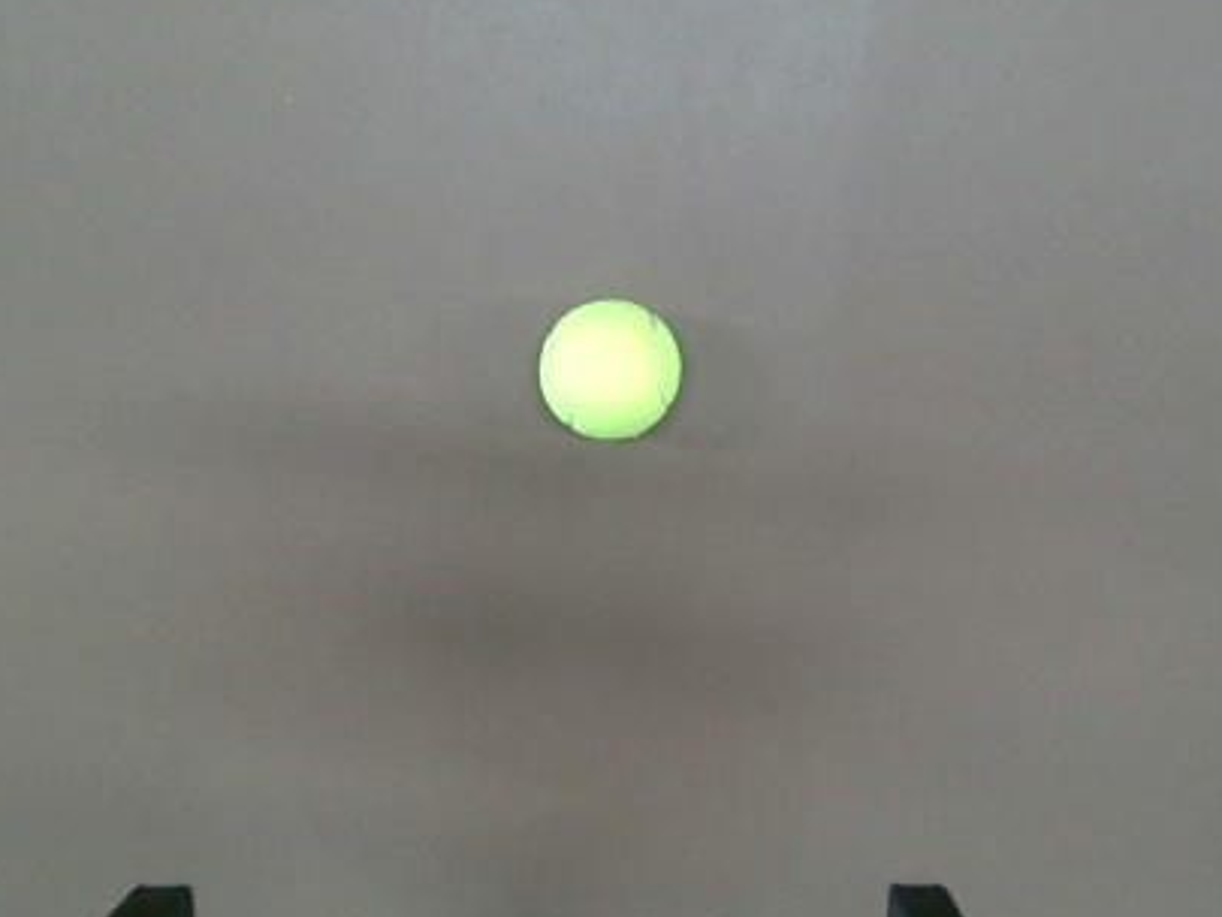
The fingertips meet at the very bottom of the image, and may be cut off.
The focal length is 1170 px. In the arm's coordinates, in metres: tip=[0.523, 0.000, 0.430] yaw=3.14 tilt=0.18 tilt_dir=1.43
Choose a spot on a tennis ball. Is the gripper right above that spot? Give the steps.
Tennis ball: at (614, 366)
Where the gripper would land: (615, 383)
Offset right in the image ≈ -0.001 m
Offset up in the image ≈ 0.007 m
Image right, in the arm's axes = (cos(yaw), sin(yaw)) = (cos(3.14), sin(3.14)) = (-1.000, 0.002)
Image up, in the arm's axes = (-sin(yaw), cos(yaw)) = (-0.002, -1.000)
Move = offset right · image right + offset up · image up = -0.001 · (-1.000, 0.002) + 0.007 · (-0.002, -1.000) = (0.001, -0.007) m
Target = tip + move = (0.523, 0.000) + (0.001, -0.007) = (0.524, -0.007) m
Distance to move = √(0.001² + (-0.007)²) = 0.007 m
Lined up (within 0.02 m)? 0.007 < 0.02, so yes
